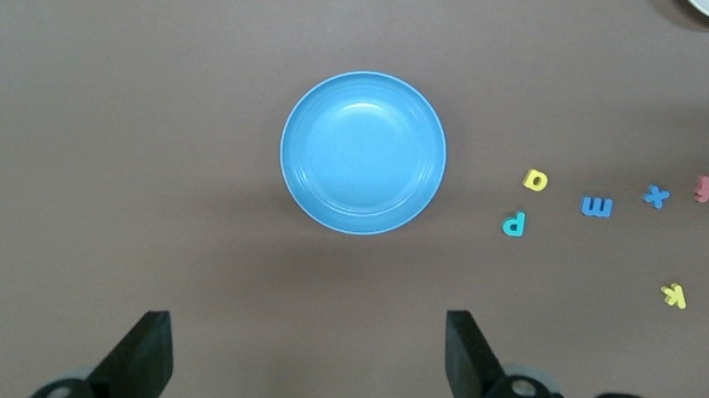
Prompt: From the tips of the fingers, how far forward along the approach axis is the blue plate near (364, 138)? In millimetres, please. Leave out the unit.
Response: 411

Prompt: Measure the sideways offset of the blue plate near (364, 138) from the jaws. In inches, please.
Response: 1.6 right

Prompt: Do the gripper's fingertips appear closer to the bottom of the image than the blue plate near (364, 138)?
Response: yes

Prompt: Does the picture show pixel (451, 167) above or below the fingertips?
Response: above

